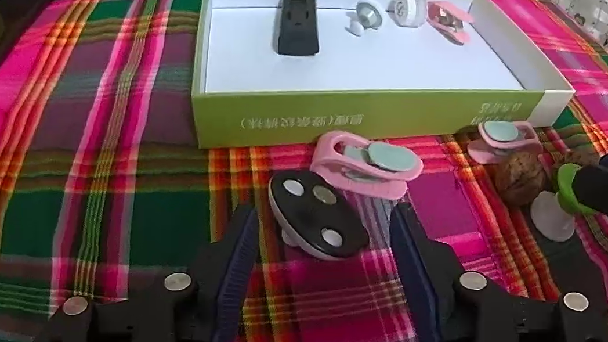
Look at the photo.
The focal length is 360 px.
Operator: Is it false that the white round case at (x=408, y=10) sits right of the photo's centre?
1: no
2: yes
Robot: 1
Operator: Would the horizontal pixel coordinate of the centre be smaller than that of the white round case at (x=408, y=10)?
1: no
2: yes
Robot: 2
